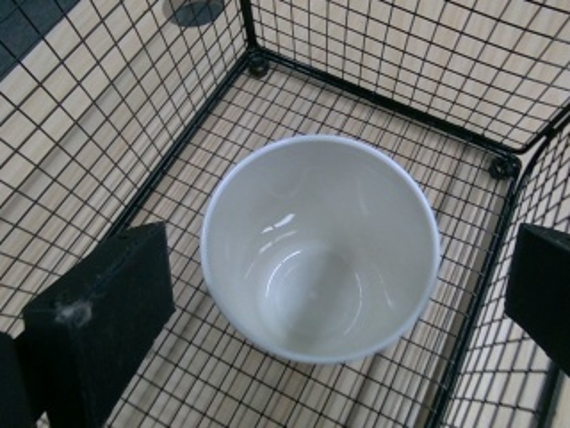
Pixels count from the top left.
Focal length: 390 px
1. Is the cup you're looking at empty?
Yes, it's empty.
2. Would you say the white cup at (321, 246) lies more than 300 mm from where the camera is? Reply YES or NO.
NO
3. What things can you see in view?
I can see a white cup, a black wire basket, a pale wood-grain surface beneath it, and my black gripper fingers.
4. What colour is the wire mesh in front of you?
The wire mesh is black.
